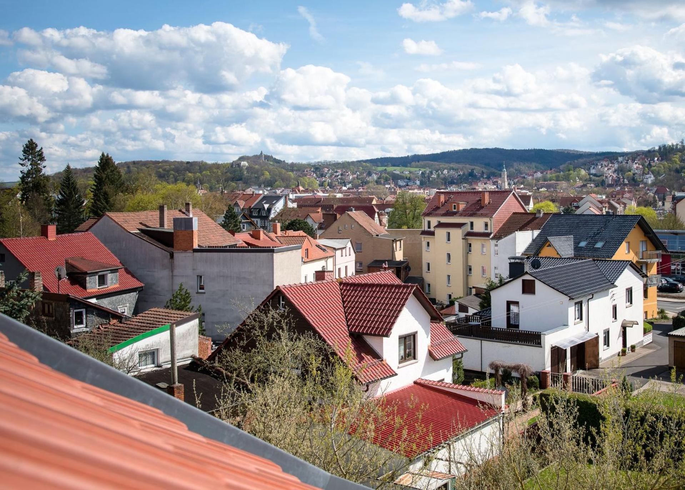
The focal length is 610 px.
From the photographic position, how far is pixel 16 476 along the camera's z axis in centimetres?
117

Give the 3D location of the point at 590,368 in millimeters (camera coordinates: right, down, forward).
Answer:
(12715, 6344, 31531)

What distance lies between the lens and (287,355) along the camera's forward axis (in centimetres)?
1315

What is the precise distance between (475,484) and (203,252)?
87.4 feet

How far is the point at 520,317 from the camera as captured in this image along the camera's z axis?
1240 inches

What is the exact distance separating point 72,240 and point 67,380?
122 ft

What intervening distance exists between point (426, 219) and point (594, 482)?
5285 cm

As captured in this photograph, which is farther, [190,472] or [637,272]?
[637,272]

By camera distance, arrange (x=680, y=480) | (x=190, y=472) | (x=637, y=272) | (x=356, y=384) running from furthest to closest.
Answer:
(x=637, y=272), (x=356, y=384), (x=680, y=480), (x=190, y=472)

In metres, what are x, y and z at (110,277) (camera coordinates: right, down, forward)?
(-12.93, 1.81, 34.25)

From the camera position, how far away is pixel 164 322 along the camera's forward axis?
2206cm

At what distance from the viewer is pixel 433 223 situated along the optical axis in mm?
60188

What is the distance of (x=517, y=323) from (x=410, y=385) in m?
13.5

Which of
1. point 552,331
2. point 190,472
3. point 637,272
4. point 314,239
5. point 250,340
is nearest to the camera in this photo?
point 190,472

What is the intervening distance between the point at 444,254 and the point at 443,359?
36320mm

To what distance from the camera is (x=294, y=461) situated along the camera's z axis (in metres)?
2.96

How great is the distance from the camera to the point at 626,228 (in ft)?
139

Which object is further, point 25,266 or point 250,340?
point 25,266

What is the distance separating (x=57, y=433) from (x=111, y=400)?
106 centimetres

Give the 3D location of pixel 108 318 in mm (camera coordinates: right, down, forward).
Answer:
(-10766, 3362, 28203)

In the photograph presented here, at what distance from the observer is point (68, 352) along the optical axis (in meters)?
2.70

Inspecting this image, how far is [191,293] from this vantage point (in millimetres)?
34406
